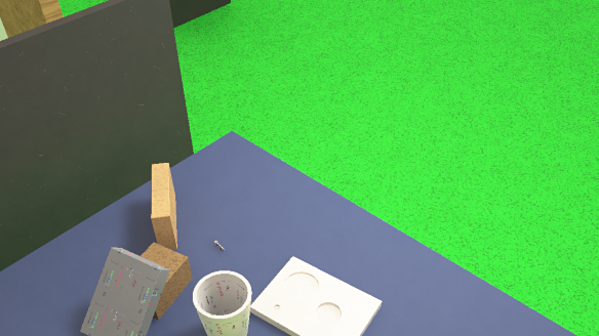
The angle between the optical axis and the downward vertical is 49 deg.
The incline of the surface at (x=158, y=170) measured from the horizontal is 0 deg.
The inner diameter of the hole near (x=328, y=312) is 33 millimeters.
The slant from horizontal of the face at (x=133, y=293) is 42 deg.
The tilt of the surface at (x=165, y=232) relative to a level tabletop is 90 deg.
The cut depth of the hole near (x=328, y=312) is 6 millimeters.
